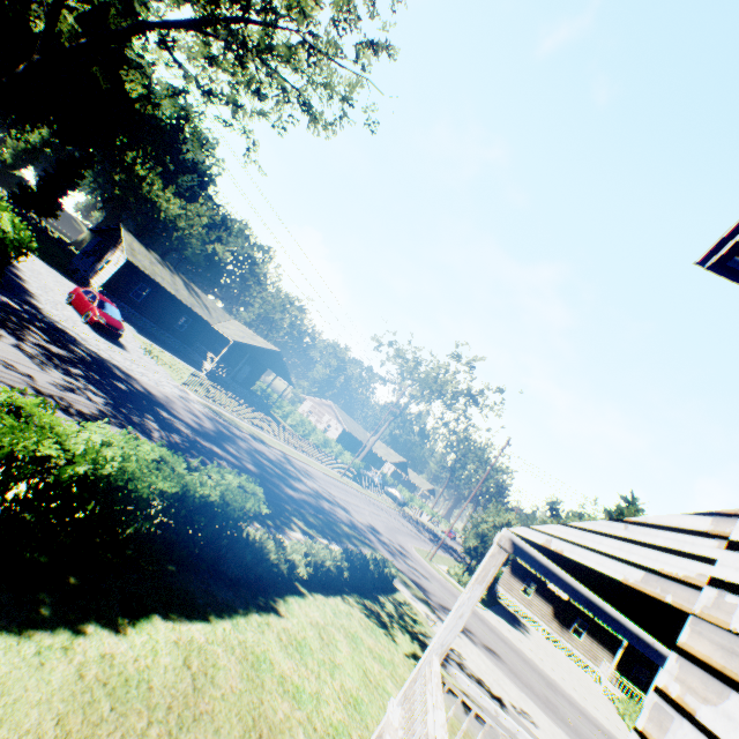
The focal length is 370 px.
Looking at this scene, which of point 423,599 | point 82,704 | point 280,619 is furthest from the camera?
point 423,599

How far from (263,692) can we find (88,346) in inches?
655

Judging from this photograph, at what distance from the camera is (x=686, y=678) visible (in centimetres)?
197

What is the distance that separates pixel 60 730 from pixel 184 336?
39032 mm

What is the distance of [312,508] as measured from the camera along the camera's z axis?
1877 cm

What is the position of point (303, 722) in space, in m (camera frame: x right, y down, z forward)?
(-1.06, 5.66, 5.93)

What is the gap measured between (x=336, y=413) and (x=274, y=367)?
22.2m

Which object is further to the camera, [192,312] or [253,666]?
[192,312]

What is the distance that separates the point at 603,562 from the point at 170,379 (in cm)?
2480

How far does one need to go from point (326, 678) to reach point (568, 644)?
38.5 metres

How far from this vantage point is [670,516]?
289 centimetres

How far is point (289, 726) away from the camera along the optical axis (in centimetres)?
566

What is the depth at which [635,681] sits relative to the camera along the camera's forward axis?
126ft

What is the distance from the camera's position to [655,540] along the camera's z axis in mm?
2873

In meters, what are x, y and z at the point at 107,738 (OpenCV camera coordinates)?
(-2.77, 3.91, 3.91)

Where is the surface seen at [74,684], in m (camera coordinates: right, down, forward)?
(-3.32, 3.54, 4.16)

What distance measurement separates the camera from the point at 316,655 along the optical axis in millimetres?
7805

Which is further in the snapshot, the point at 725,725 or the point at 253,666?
the point at 253,666

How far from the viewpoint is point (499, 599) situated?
38.1m

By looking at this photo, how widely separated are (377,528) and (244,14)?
29.5 metres

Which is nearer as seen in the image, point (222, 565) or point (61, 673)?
point (61, 673)

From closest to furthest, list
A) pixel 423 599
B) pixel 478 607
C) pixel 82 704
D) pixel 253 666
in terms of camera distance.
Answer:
pixel 82 704, pixel 253 666, pixel 423 599, pixel 478 607

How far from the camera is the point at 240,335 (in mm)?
39906
